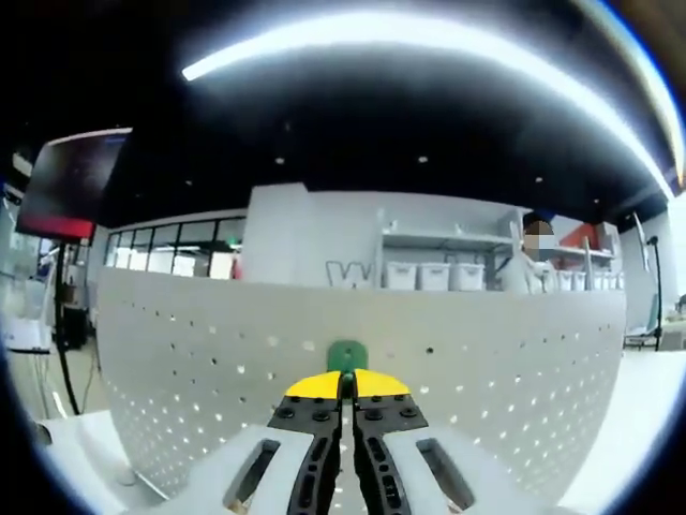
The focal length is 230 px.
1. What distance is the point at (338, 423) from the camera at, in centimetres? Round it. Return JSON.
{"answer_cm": 6}
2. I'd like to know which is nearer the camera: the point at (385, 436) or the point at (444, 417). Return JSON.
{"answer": "point at (385, 436)"}
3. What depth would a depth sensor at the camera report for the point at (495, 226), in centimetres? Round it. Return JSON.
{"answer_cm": 256}
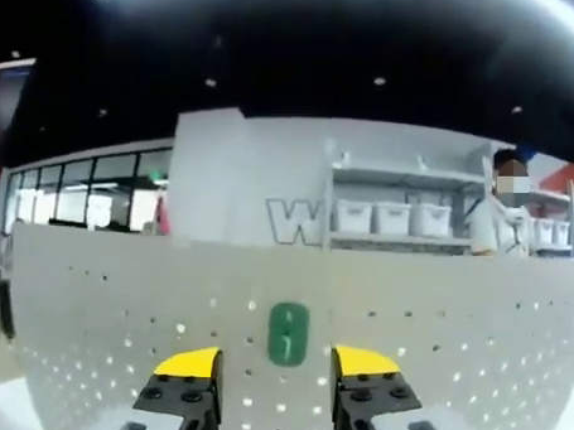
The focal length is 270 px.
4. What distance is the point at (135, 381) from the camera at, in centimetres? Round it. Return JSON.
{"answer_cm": 17}
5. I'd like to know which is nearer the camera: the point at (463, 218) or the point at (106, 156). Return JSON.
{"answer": "point at (463, 218)"}
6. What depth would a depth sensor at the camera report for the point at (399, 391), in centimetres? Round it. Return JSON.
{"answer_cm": 6}
